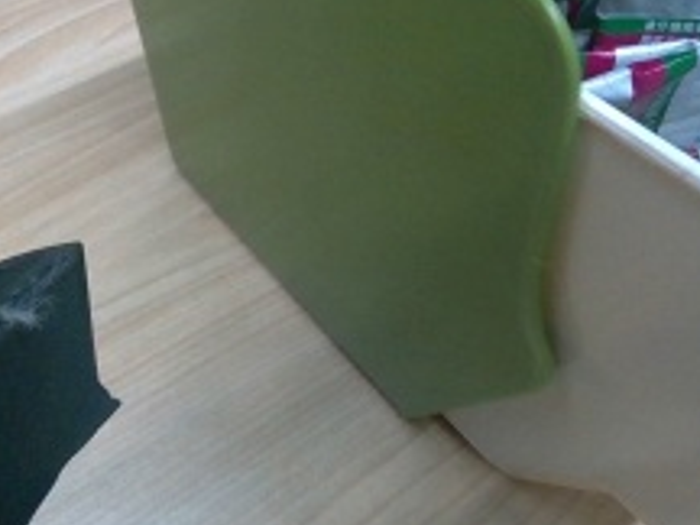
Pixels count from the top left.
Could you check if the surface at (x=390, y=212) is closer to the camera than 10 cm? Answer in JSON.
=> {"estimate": false}
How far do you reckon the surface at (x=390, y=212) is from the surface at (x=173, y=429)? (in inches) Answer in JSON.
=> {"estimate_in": 3.6}
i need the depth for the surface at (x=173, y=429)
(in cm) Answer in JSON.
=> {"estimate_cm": 18.3}
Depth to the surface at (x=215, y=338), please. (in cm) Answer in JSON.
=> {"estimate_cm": 19.9}
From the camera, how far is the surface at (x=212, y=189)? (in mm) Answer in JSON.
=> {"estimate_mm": 214}
